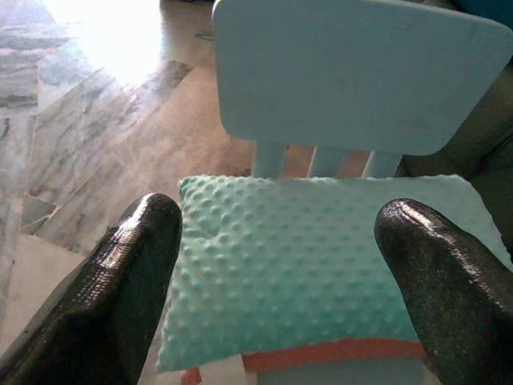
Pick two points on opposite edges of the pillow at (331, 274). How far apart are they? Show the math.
True size ≈ 21.7 cm
Edges: (331, 179), (332, 341)
Size in the image = √((332 − 331)² + (341 − 179)²) = 162 px
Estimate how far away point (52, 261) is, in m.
0.82
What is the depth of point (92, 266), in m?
0.06
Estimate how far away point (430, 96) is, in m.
0.45
